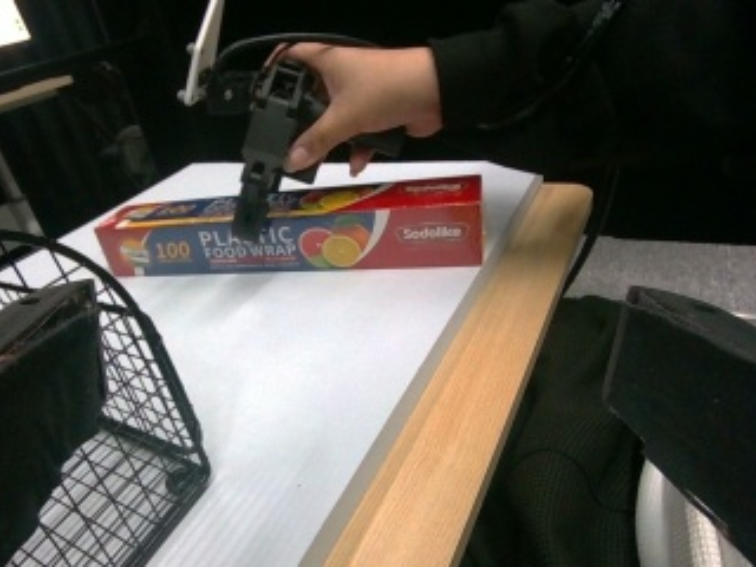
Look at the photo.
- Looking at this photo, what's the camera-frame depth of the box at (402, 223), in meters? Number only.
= 0.381
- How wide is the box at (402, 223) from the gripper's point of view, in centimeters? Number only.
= 6.6
